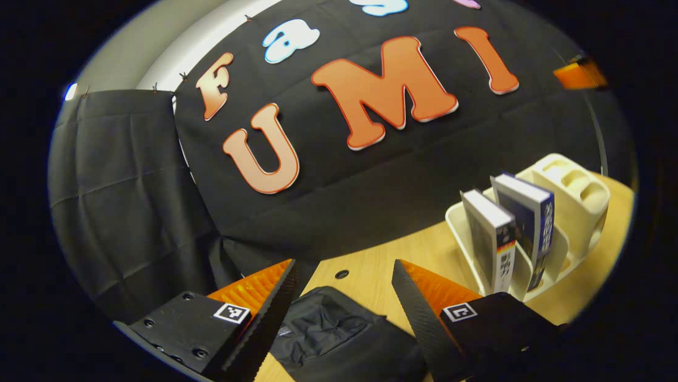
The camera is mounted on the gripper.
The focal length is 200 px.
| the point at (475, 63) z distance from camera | 36.6cm. |
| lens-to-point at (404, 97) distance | 48.6cm. |
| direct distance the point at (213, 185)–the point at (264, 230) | 33.9cm. |
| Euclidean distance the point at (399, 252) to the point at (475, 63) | 77.8cm. |
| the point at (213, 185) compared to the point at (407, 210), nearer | The point at (407, 210). |
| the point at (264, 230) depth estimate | 81.1cm. |
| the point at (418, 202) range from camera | 63.3cm. |
